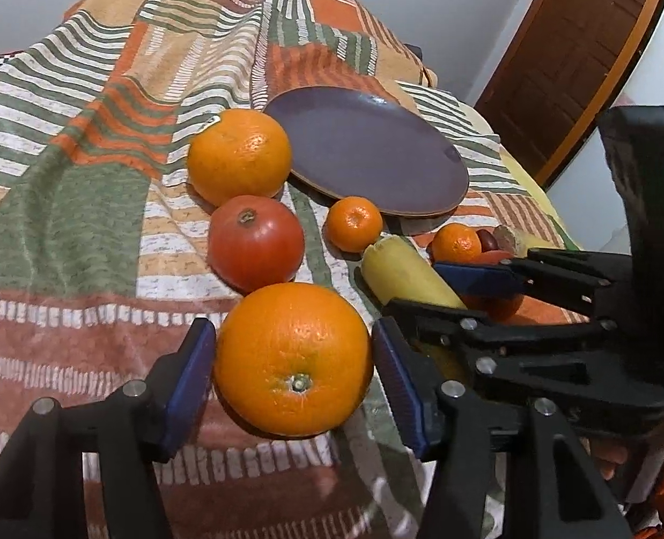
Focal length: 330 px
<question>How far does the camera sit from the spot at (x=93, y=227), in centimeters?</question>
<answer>It's 14.6 cm away.</answer>
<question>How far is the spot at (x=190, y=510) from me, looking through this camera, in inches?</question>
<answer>Estimated at 3.7 in.</answer>
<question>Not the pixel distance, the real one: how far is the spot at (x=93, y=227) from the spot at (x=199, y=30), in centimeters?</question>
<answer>38.4 cm or so.</answer>
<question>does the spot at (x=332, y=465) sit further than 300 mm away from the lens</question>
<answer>no</answer>
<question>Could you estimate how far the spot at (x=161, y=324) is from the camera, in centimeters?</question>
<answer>That's 13.9 cm.</answer>
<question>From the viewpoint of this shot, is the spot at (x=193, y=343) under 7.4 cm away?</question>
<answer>no</answer>
